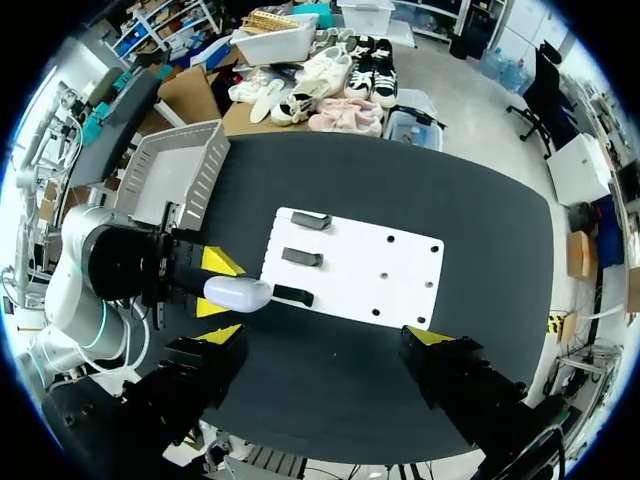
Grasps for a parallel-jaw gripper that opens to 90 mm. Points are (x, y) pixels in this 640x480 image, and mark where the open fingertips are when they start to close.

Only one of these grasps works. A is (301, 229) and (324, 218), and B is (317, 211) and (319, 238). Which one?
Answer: B

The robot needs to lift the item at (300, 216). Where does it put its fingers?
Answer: [[310, 236], [315, 212]]

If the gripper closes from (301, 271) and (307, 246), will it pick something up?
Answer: Yes

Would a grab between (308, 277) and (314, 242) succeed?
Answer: Yes

